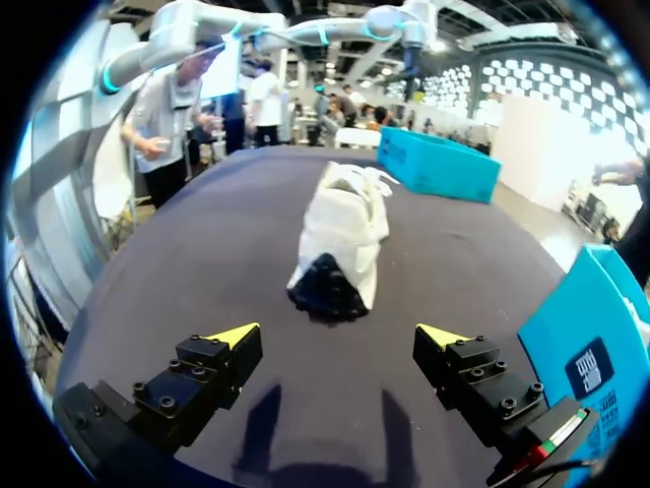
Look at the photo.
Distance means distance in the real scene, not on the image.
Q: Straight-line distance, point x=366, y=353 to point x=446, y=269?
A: 17.7cm
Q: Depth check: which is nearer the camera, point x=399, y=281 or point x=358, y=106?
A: Point x=399, y=281
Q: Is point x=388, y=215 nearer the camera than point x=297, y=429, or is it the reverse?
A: Point x=297, y=429
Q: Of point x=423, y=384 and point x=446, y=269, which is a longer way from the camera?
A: Point x=446, y=269
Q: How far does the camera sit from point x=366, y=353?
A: 17.9cm
